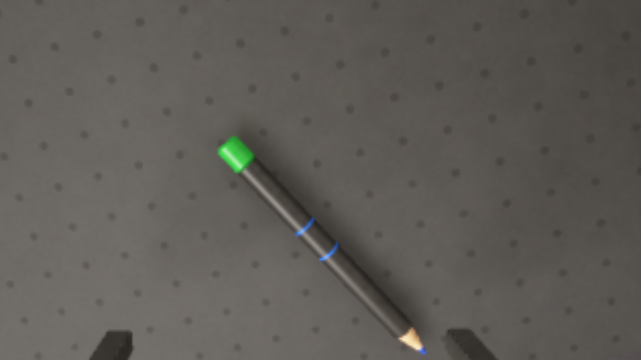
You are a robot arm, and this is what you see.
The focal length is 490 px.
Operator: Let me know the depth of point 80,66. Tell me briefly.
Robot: Maybe 17.0cm.
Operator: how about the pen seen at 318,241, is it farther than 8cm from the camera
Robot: Yes
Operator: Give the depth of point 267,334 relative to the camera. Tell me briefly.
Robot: Its depth is about 19.4cm.
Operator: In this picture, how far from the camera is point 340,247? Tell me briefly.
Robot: 19.1cm from the camera.
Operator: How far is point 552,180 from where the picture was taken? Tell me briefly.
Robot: That's 19.5cm.
